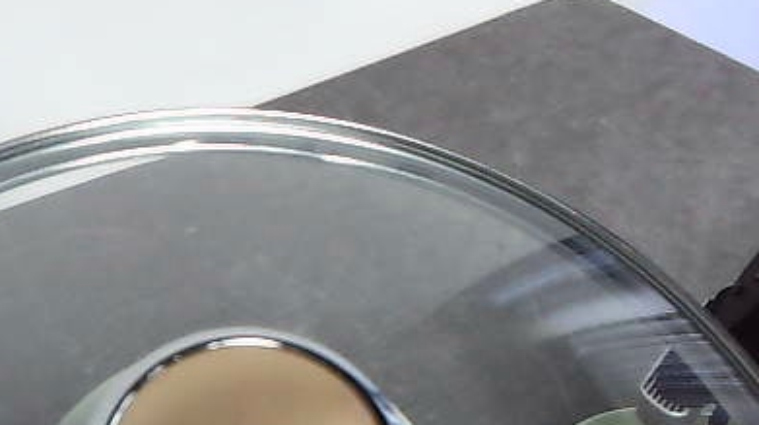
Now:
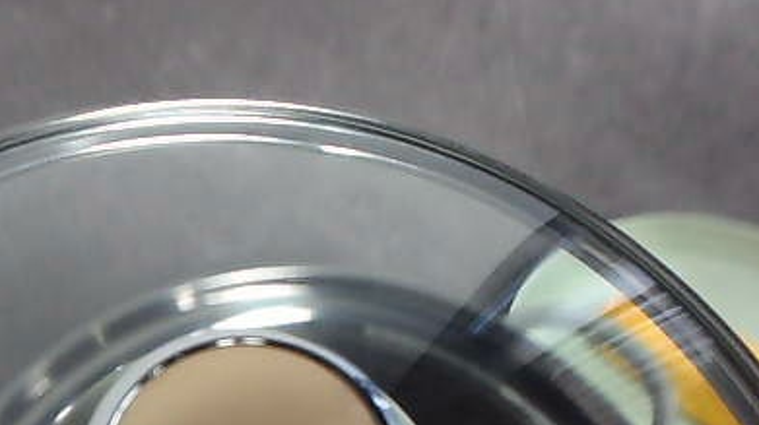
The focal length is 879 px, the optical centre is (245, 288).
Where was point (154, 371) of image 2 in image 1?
moved
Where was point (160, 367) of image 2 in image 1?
moved
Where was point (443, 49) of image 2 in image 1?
[470, 262]
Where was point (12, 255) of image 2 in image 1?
hidden
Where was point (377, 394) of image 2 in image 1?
moved
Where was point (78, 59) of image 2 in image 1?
[164, 266]
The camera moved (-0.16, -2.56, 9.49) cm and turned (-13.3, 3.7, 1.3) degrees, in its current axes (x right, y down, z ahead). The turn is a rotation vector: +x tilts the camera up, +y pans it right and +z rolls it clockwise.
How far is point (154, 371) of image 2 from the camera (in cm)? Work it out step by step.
Match in image 1: it moved, so can't triangulate
Depth ≈ 10.9 cm
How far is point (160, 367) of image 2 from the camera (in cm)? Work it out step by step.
Match in image 1: it moved, so can't triangulate
Depth ≈ 11.0 cm
